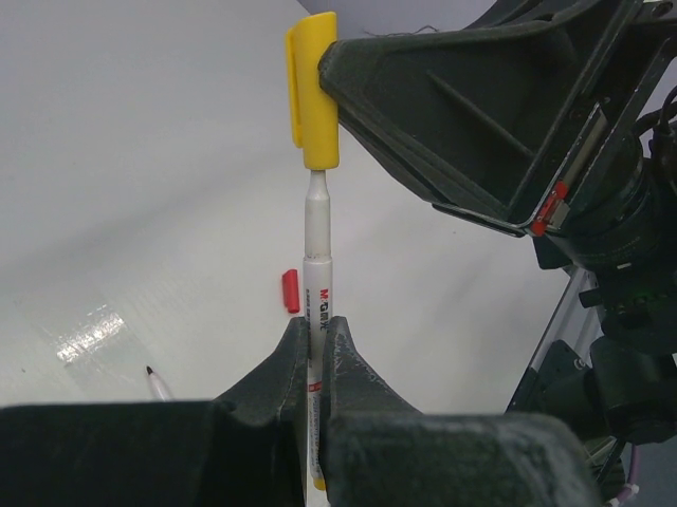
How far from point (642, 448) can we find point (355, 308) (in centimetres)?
40.4

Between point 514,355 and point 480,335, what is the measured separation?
50mm

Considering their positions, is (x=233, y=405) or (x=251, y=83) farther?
(x=251, y=83)

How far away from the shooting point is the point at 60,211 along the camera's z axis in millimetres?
329

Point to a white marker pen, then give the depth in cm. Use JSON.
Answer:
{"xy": [315, 255], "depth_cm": 12.8}

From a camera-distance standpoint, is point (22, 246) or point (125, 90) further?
point (125, 90)

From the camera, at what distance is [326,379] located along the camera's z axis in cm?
9.1

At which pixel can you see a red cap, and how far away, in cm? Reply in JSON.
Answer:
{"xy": [291, 290], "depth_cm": 37.8}

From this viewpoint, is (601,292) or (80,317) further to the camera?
(80,317)

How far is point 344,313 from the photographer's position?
400mm

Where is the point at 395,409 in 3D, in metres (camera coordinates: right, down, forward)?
(0.009, 0.027, 0.074)

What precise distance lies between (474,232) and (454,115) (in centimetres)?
45.8

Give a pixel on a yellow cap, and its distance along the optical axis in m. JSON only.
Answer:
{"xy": [314, 95], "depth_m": 0.118}

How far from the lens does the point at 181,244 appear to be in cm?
36.1

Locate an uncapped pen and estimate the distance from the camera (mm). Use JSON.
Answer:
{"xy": [157, 383], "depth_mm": 292}

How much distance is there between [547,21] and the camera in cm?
13.8

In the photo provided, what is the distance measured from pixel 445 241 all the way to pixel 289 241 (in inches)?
8.62

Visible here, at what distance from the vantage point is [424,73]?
12.5 centimetres

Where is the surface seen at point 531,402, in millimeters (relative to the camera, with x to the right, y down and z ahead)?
(201, 156, 437)

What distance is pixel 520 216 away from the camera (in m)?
0.143

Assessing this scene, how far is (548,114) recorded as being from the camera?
14.4cm
